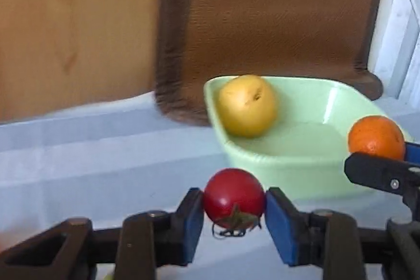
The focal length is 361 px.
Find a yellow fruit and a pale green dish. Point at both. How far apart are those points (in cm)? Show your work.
Yellow fruit: pixel (248, 105), depth ≈ 34.9 cm
Pale green dish: pixel (319, 138), depth ≈ 39.5 cm
Offset across the image ≈ 8.9 cm
Depth offset = 39.5 - 34.9 = 4.6 cm
Distance = √(offset across the image² + depth offset²) = √(8.9² + 4.6²) = 10.0 cm
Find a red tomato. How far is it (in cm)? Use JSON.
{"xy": [233, 199], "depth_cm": 14.2}
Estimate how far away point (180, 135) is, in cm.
37.6
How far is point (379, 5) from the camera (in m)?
0.589
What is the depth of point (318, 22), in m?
0.511
